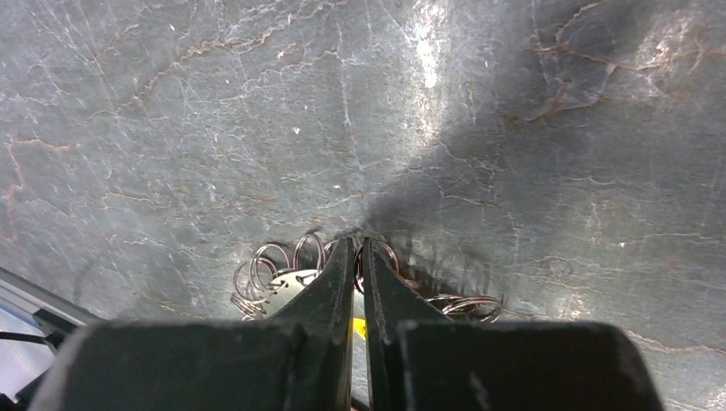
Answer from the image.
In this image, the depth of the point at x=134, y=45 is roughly 0.16 m.
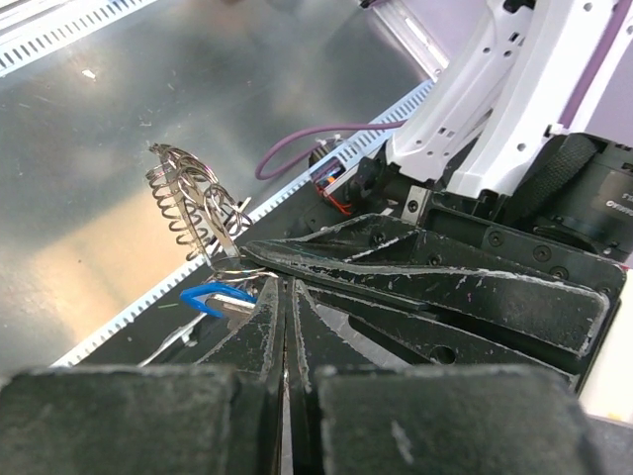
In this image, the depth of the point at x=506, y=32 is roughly 0.37 m.
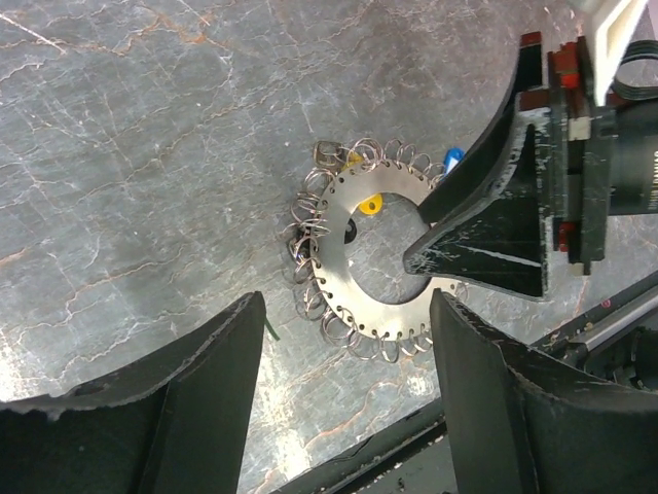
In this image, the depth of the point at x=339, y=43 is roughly 0.35 m.
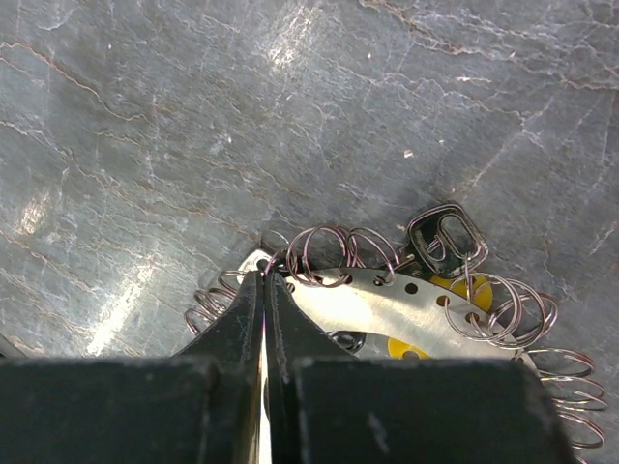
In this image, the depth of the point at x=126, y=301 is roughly 0.19 m.
